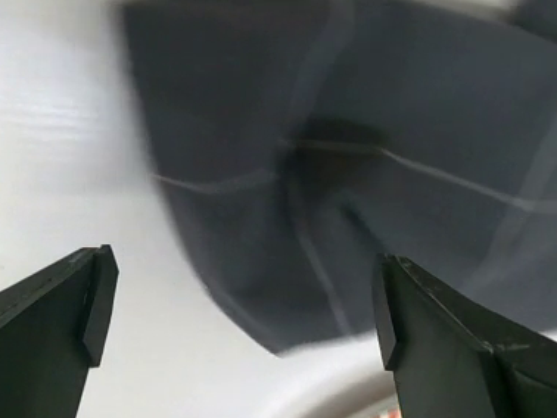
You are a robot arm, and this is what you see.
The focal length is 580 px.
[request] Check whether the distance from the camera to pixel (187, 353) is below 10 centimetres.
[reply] No
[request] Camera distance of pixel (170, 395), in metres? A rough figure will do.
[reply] About 0.30 metres
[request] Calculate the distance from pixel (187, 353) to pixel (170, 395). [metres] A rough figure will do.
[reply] About 0.03 metres
